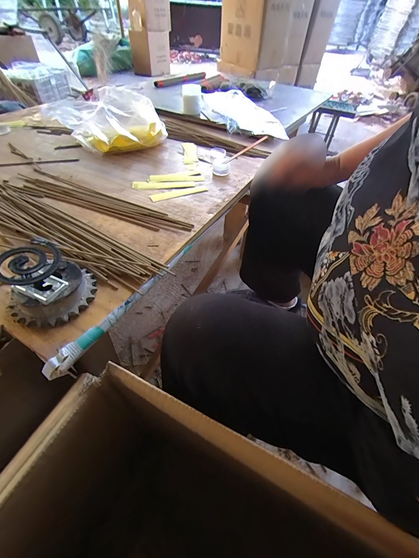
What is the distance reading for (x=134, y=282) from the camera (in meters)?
0.32

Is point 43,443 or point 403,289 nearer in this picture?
point 403,289

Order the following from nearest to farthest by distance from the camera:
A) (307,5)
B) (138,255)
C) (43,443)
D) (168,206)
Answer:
(43,443)
(138,255)
(168,206)
(307,5)

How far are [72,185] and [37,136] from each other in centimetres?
30.3

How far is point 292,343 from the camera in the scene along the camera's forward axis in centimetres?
27.3

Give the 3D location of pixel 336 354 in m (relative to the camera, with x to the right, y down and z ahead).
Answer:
(0.106, 0.063, 0.207)

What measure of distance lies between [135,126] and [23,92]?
214.8 cm

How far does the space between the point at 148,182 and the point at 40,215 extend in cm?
19.8

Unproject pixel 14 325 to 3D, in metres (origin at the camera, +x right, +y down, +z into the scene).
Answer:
(-0.209, 0.050, 0.266)

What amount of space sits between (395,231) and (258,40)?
1.89m

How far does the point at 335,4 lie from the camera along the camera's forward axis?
1.68m

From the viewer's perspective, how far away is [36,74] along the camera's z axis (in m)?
1.97

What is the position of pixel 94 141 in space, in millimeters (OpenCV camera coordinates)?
(-254, -305, 549)

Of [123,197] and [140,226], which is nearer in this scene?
[140,226]

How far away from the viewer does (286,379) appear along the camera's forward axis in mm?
260

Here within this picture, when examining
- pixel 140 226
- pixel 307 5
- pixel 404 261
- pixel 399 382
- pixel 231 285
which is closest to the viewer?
pixel 399 382

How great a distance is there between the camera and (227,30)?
5.296 feet

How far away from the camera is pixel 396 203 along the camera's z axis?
18.1 centimetres

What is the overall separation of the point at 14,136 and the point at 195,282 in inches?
25.07

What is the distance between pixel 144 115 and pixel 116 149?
0.09 m

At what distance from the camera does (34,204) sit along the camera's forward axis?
0.42 metres

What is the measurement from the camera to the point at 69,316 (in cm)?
27.3

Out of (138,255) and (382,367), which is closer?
(382,367)
